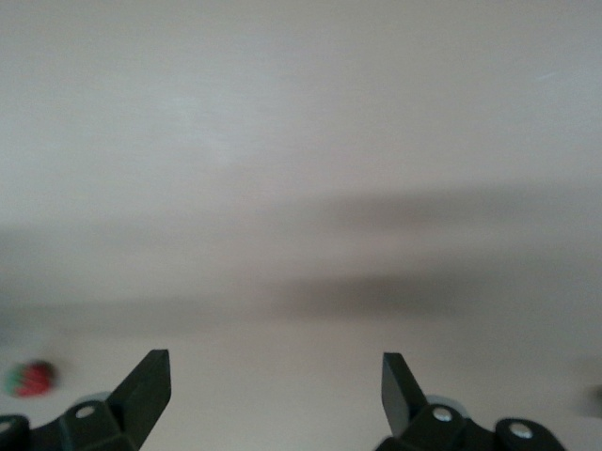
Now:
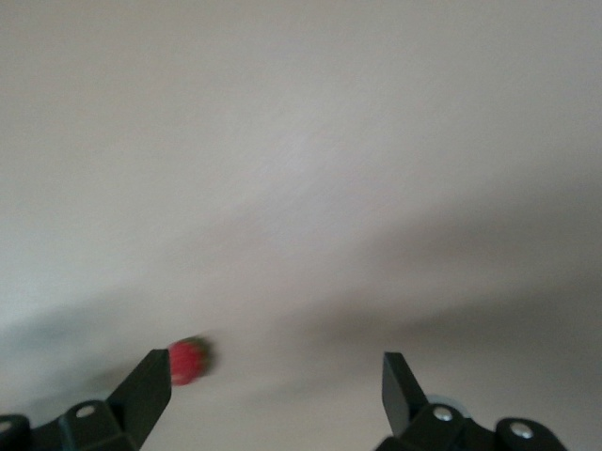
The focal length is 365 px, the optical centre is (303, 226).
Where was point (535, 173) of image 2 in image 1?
[276, 305]
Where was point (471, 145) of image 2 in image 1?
[245, 275]
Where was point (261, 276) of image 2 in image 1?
[85, 309]
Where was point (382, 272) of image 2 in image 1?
[169, 332]
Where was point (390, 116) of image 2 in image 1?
[201, 238]
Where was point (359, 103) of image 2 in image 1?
[183, 221]
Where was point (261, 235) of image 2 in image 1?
[92, 281]
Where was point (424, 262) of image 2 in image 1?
[197, 334]
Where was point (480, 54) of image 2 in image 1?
[266, 222]
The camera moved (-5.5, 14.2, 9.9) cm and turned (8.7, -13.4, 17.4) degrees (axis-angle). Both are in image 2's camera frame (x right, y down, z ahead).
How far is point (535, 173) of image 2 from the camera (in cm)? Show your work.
Same point in image 1: (276, 305)
Lens distortion: small
Without the rotation = (276, 305) rotated by (-8.7, 13.4, -17.4) degrees = (397, 358)
Disparity in y = 358 - 173 = 185 px
Pixels from centre = 358 - 226 = 132 px
Depth = (focal length × move down - pixels from centre × move ahead) / disparity = (365 × 14.2 - 132 × 9.9) / 185 = (5183 - 1306.8) / 185 = 3876.2 / 185 = 21.0 cm
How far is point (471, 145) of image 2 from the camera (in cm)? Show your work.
Same point in image 1: (245, 275)
Lens distortion: small
Without the rotation = (245, 275) rotated by (-8.7, 13.4, -17.4) degrees = (356, 335)
Disparity in y = 335 - 145 = 190 px
Pixels from centre = 335 - 226 = 109 px
Depth = (focal length × move down - pixels from centre × move ahead) / disparity = (365 × 14.2 - 109 × 9.9) / 190 = (5183 - 1079.1) / 190 = 4103.9 / 190 = 21.6 cm
